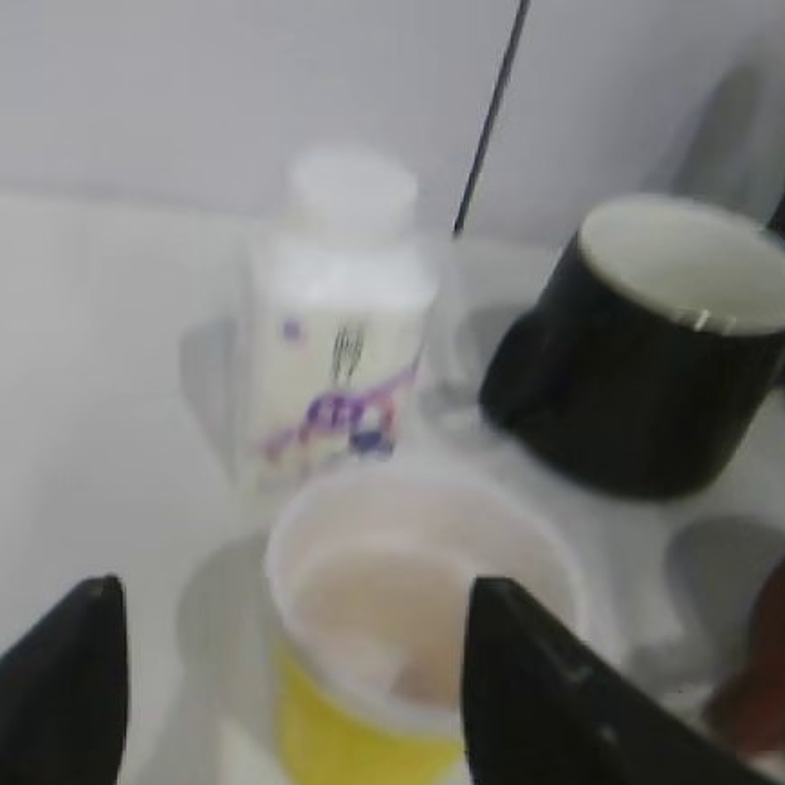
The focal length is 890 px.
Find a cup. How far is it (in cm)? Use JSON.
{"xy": [632, 379], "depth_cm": 30.4}
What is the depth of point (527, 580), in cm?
21.4
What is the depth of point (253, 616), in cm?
28.1
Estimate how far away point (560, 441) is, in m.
0.331
